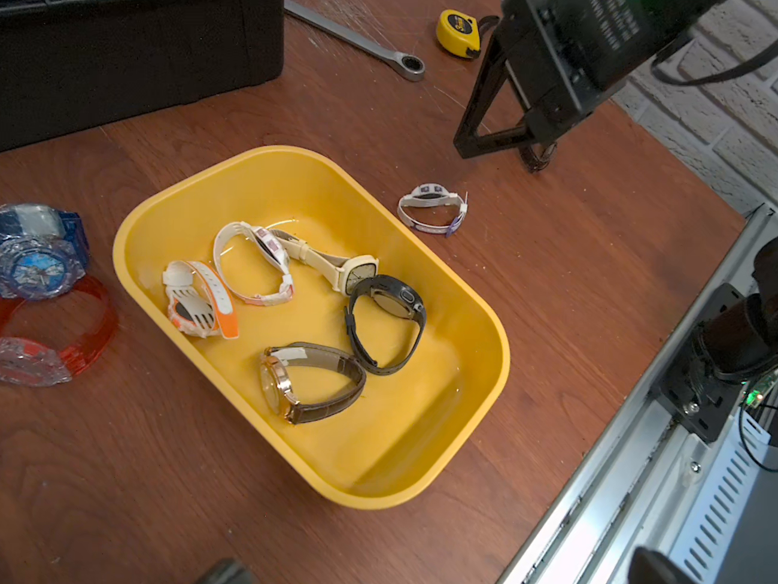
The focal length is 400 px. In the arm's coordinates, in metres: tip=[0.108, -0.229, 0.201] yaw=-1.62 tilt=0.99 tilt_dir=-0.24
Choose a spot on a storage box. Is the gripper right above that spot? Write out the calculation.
Storage box: pixel (370, 454)
Going straight down, the gripper lands at: (364, 563)
Offset right in the picture ≈ -0.002 m
Offset up in the picture ≈ 0.064 m
Picture right, in the arm's axes = (cos(yaw), sin(yaw)) = (cos(-1.62), sin(-1.62)) = (-0.049, -0.999)
Picture up, in the arm's axes = (-sin(yaw), cos(yaw)) = (0.999, -0.049)
Move = offset right * picture right + offset up * picture up = -0.002 * (-0.049, -0.999) + 0.064 * (0.999, -0.049) = (0.064, -0.001) m
Goal = tip + move = (0.108, -0.229) + (0.064, -0.001) = (0.172, -0.230) m
Length of the move = sqrt(0.064^2 + (-0.001)^2) = 0.064 m
Lined up (within 0.02 m)? 0.064 >= 0.02, so no
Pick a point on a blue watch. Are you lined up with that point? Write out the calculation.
Blue watch: pixel (19, 249)
Going straight down, the gripper lands at: (364, 563)
Offset right in the picture ≈ -0.219 m
Offset up in the picture ≈ 0.150 m
Picture right, in the arm's axes = (cos(yaw), sin(yaw)) = (cos(-1.62), sin(-1.62)) = (-0.049, -0.999)
Picture up, in the arm's axes = (-sin(yaw), cos(yaw)) = (0.999, -0.049)
Move = offset right * picture right + offset up * picture up = -0.219 * (-0.049, -0.999) + 0.150 * (0.999, -0.049) = (0.161, 0.211) m
Goal = tip + move = (0.108, -0.229) + (0.161, 0.211) = (0.269, -0.018) m
Length of the move = sqrt(0.161^2 + 0.211^2) = 0.265 m
Lined up (within 0.02 m)? 0.265 >= 0.02, so no
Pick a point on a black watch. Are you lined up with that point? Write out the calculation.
Black watch: pixel (390, 292)
Going straight down, the gripper lands at: (364, 563)
Offset right in the picture ≈ 0.000 m
Offset up in the picture ≈ 0.169 m
Picture right, in the arm's axes = (cos(yaw), sin(yaw)) = (cos(-1.62), sin(-1.62)) = (-0.049, -0.999)
Picture up, in the arm's axes = (-sin(yaw), cos(yaw)) = (0.999, -0.049)
Move = offset right * picture right + offset up * picture up = 0.000 * (-0.049, -0.999) + 0.169 * (0.999, -0.049) = (0.169, -0.008) m
Goal = tip + move = (0.108, -0.229) + (0.169, -0.008) = (0.277, -0.237) m
Length of the move = sqrt(0.169^2 + (-0.008)^2) = 0.169 m
Lined up (within 0.02 m)? 0.169 >= 0.02, so no
